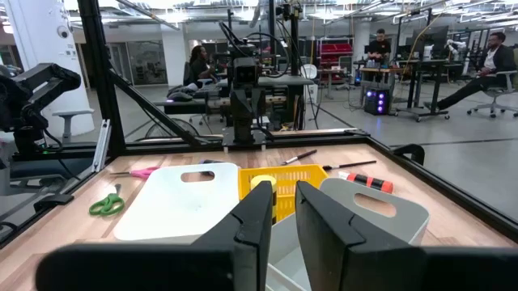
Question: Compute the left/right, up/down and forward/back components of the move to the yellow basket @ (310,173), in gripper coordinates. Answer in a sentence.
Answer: The hand-frame displacement from the fingertips to the yellow basket @ (310,173) is 86 mm to the right, 165 mm down and 352 mm forward.

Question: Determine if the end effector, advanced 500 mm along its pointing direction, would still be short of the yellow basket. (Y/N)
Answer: N

